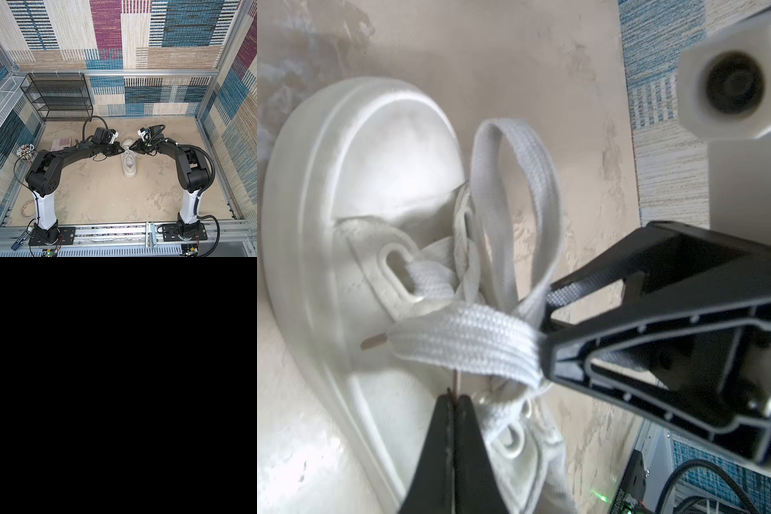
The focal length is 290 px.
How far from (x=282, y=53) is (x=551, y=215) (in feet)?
0.44

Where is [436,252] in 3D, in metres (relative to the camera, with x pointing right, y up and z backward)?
(-0.032, 0.002, -0.114)

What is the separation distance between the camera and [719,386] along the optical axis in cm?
12.0

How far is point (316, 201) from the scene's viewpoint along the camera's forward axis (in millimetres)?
86

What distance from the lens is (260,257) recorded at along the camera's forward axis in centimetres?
10.2

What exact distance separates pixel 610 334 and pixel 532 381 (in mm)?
30

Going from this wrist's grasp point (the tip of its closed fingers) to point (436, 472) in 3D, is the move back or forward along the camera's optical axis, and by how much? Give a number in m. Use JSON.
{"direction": "back", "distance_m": 0.031}

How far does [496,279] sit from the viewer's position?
0.12 meters

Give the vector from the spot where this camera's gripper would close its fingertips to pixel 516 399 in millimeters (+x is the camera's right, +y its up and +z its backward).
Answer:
(20, 3, -9)

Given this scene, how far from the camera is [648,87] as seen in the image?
0.55m

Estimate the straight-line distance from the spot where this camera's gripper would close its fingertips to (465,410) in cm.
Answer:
1.4

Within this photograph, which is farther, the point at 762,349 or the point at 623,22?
the point at 623,22

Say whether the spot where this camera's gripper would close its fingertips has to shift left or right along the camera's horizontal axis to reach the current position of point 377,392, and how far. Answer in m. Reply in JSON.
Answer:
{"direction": "left", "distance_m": 0.031}

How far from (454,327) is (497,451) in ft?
0.16

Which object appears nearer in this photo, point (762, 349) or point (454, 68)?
point (762, 349)

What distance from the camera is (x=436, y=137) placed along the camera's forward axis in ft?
0.38

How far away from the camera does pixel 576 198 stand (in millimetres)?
350

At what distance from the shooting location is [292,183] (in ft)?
0.29

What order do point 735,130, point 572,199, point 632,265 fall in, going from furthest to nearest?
point 572,199
point 632,265
point 735,130

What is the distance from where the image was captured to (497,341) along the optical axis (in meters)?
0.09

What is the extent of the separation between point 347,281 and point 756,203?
0.16m

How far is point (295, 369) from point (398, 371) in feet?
0.18

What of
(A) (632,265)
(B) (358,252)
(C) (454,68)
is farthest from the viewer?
(C) (454,68)

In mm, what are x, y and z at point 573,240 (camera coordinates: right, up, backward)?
(62, 18, -344)

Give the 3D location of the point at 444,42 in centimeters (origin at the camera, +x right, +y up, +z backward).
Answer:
(-4.7, 13.6, -18.6)

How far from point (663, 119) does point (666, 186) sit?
10.7cm

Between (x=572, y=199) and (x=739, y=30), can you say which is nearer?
(x=739, y=30)
